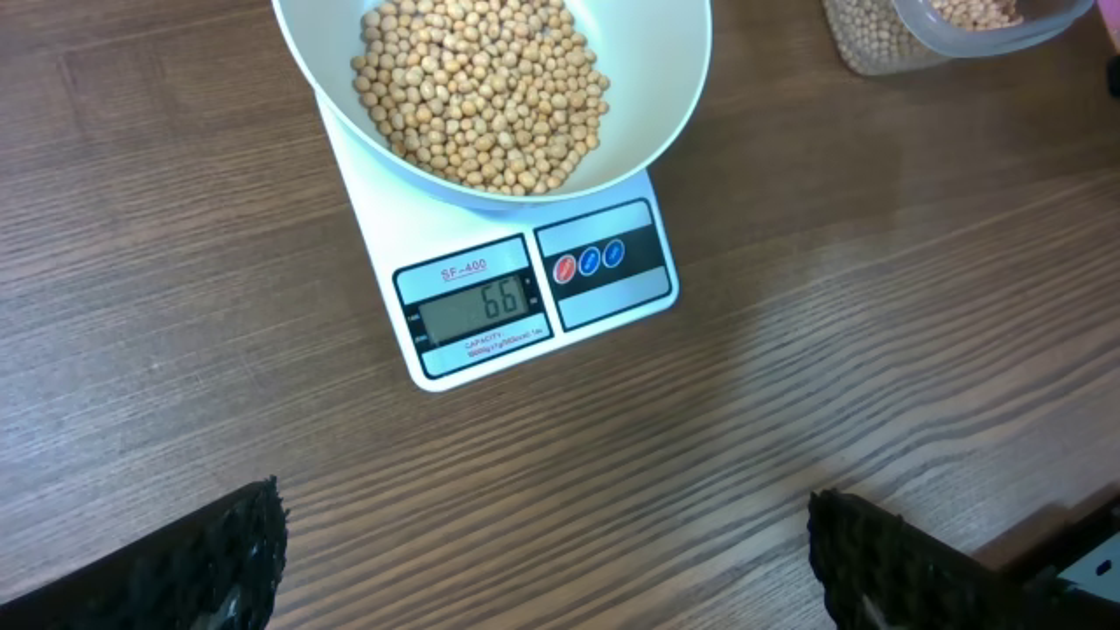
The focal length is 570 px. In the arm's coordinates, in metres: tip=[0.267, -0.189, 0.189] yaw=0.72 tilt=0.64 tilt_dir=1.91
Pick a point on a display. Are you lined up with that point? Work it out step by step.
Display: at (480, 307)
Where the gripper would land if it went straight down: (454, 431)
Offset right in the image ≈ 0.009 m
Offset up in the image ≈ 0.062 m
Image right, in the arm's axes = (cos(yaw), sin(yaw)) = (cos(0.72), sin(0.72)) = (0.752, 0.659)
Image up, in the arm's axes = (-sin(yaw), cos(yaw)) = (-0.659, 0.752)
Move = offset right × image right + offset up × image up = 0.009 × (0.752, 0.659) + 0.062 × (-0.659, 0.752) = (-0.034, 0.053) m
New position = tip + move = (0.267, -0.189) + (-0.034, 0.053) = (0.233, -0.136) m
Length of the move = √((-0.034)² + 0.053²) = 0.063 m
Lined up (within 0.02 m)? 0.063 ≥ 0.02, so no
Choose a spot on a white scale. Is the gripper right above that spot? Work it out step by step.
White scale: at (508, 282)
Where the gripper would land if it went straight down: (454, 431)
Offset right in the image ≈ 0.023 m
Offset up in the image ≈ 0.074 m
Image right, in the arm's axes = (cos(yaw), sin(yaw)) = (cos(0.72), sin(0.72)) = (0.752, 0.659)
Image up, in the arm's axes = (-sin(yaw), cos(yaw)) = (-0.659, 0.752)
Move = offset right × image right + offset up × image up = 0.023 × (0.752, 0.659) + 0.074 × (-0.659, 0.752) = (-0.031, 0.071) m
New position = tip + move = (0.267, -0.189) + (-0.031, 0.071) = (0.236, -0.118) m
Length of the move = √((-0.031)² + 0.071²) = 0.077 m
Lined up (within 0.02 m)? 0.077 ≥ 0.02, so no
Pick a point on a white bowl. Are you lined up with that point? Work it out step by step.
White bowl: at (648, 34)
Where the gripper would land if it went straight down: (454, 431)
Offset right in the image ≈ 0.079 m
Offset up in the image ≈ 0.189 m
Image right, in the arm's axes = (cos(yaw), sin(yaw)) = (cos(0.72), sin(0.72)) = (0.752, 0.659)
Image up, in the arm's axes = (-sin(yaw), cos(yaw)) = (-0.659, 0.752)
Move = offset right × image right + offset up × image up = 0.079 × (0.752, 0.659) + 0.189 × (-0.659, 0.752) = (-0.065, 0.194) m
New position = tip + move = (0.267, -0.189) + (-0.065, 0.194) = (0.202, 0.005) m
Length of the move = √((-0.065)² + 0.194²) = 0.205 m
Lined up (within 0.02 m)? 0.205 ≥ 0.02, so no
